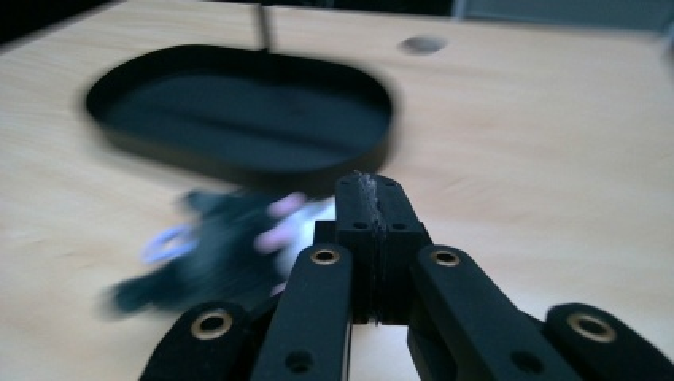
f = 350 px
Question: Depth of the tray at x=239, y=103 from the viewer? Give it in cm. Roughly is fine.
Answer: approximately 32 centimetres

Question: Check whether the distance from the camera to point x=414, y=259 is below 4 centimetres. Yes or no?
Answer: no

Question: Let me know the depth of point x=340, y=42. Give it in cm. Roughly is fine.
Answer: approximately 43 centimetres

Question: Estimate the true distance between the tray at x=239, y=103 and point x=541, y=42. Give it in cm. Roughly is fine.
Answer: approximately 38 centimetres

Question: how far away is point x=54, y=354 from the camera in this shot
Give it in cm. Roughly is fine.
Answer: approximately 17 centimetres

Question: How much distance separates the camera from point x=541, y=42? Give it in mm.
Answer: approximately 430 millimetres

